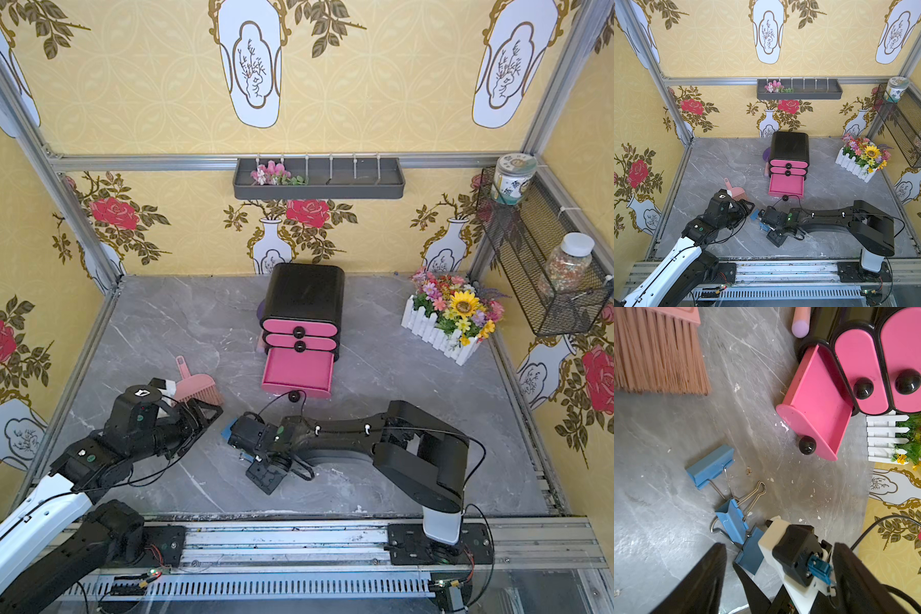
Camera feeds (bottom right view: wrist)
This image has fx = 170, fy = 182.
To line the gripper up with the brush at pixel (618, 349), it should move 11.9 cm to the left and 9.7 cm up.
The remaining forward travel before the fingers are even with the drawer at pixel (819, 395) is 28.3 cm.
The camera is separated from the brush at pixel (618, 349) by 12.7 cm.
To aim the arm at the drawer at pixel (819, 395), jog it 8.3 cm to the right and 3.7 cm up.
